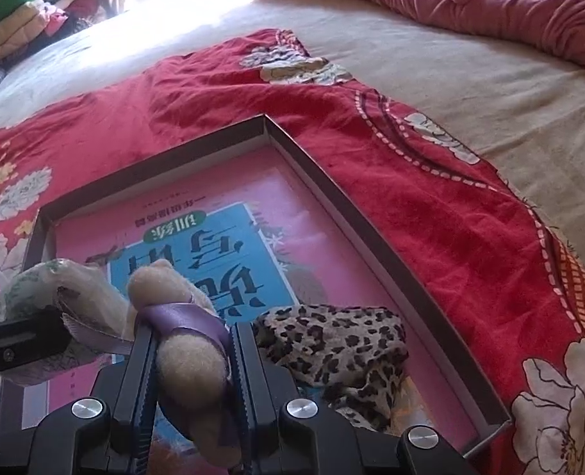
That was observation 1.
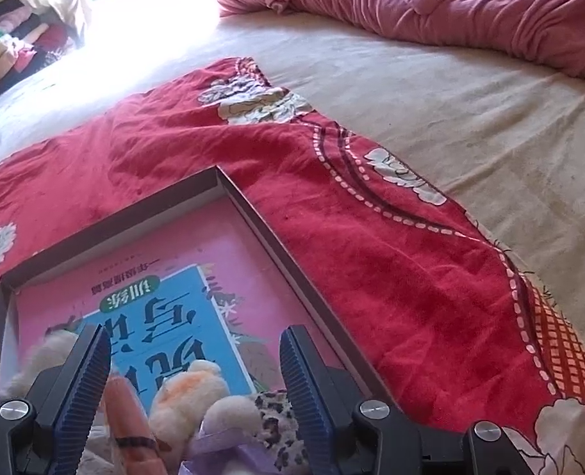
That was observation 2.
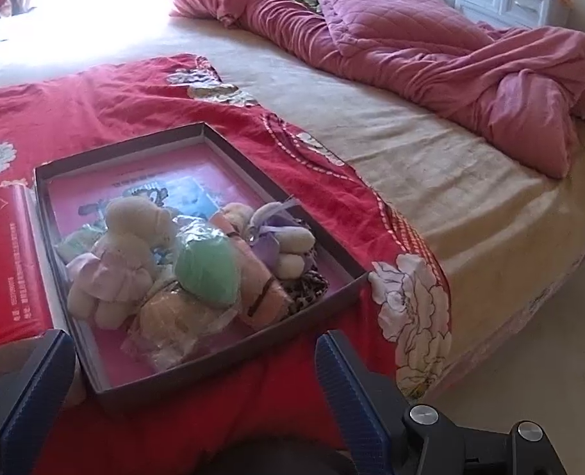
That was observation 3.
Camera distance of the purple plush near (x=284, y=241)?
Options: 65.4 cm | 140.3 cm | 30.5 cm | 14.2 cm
30.5 cm

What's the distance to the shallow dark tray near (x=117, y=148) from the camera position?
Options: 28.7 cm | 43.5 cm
43.5 cm

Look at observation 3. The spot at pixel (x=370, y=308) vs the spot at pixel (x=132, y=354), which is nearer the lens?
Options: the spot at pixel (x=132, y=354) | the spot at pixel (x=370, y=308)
the spot at pixel (x=132, y=354)

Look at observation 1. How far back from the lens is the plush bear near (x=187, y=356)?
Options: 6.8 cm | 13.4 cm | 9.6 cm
9.6 cm

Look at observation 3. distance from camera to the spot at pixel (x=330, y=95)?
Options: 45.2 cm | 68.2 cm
68.2 cm

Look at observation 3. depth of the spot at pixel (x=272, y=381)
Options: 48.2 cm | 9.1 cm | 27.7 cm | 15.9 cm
27.7 cm

